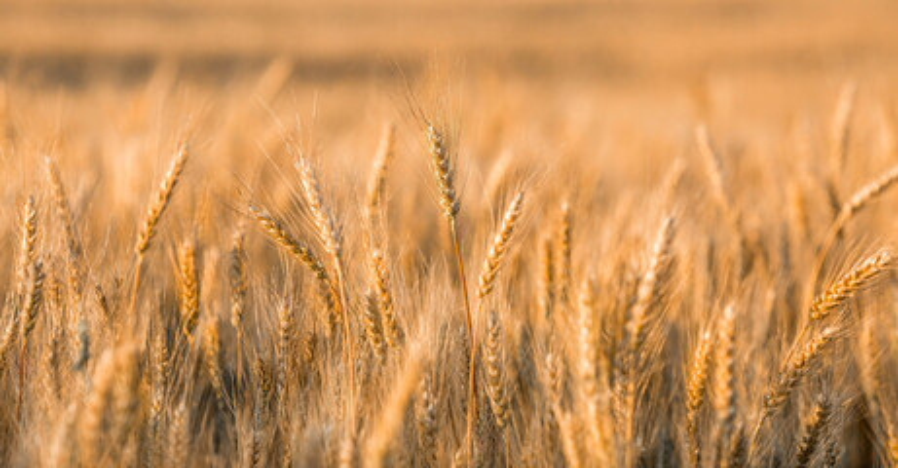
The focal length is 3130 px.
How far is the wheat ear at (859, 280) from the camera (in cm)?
243.9
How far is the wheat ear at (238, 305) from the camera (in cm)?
255.4
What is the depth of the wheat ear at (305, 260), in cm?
244.6
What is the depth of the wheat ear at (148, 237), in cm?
249.6
